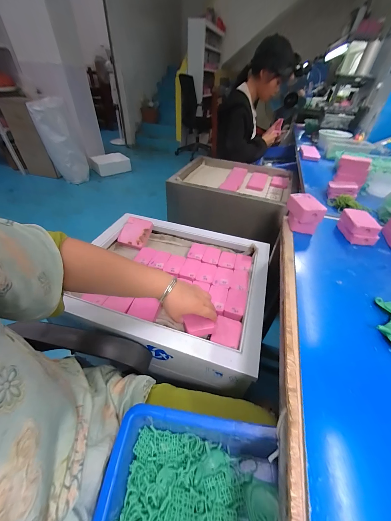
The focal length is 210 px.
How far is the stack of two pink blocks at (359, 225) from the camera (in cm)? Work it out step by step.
Edge pixels: (337, 227), (381, 227)
Actual span ~ 8.8 cm
Span in pixels = 381 - 337 = 44 px
Depth = focal length * actual span / span in pixels = 210 * 8.8 / 44 = 42.0 cm
